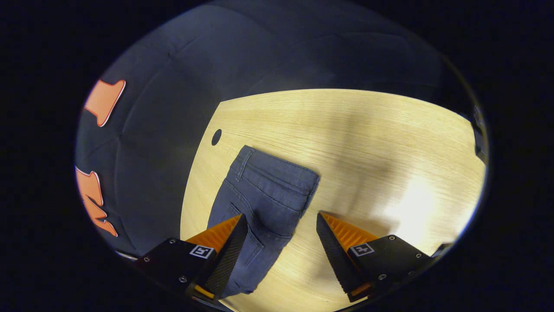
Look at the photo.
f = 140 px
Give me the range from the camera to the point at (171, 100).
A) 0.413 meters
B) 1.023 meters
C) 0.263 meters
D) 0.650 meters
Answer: C
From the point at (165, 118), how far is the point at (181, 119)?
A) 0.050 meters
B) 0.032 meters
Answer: A
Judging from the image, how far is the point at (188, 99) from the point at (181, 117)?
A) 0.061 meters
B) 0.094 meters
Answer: A
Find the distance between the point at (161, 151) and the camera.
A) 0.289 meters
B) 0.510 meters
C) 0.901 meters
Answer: A
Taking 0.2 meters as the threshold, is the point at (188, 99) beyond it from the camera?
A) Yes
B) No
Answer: A
